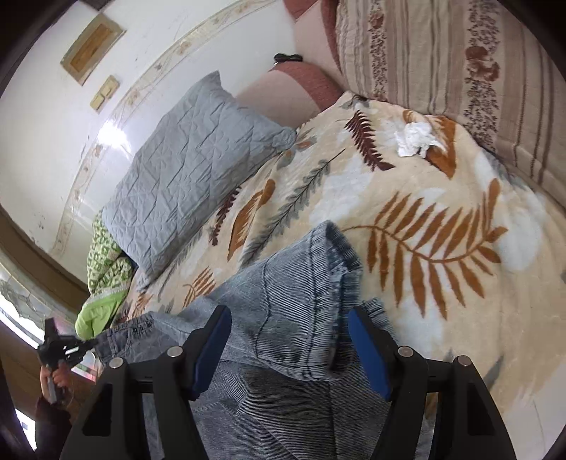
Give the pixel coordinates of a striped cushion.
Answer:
(460, 67)

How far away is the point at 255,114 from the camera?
18.43 inches

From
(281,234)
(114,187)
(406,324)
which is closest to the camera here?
(406,324)

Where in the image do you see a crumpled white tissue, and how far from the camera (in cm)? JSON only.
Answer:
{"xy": [414, 137], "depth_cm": 21.3}

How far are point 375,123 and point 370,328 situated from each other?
377mm

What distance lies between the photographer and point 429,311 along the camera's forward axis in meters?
0.138

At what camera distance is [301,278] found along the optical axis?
175 mm

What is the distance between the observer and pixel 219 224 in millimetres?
487

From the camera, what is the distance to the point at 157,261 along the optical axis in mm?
534

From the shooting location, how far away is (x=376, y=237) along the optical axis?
8.22 inches

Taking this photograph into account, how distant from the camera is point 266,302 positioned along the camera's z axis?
0.190 metres

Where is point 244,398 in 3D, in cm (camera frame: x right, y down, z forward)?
(-3.6, 12.7, 15.2)

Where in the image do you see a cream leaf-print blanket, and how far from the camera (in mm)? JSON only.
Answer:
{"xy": [441, 197], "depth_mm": 179}

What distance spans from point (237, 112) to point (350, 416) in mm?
590

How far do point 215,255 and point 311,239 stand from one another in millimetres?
277

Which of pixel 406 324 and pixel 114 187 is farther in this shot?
pixel 114 187

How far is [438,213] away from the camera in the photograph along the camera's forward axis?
0.173 metres

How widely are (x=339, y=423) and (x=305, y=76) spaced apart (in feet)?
2.513

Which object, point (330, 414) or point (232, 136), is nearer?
point (330, 414)

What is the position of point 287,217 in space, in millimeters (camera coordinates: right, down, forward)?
(0, -51, 338)

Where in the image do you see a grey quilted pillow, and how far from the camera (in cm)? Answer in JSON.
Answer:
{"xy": [191, 166], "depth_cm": 48.4}
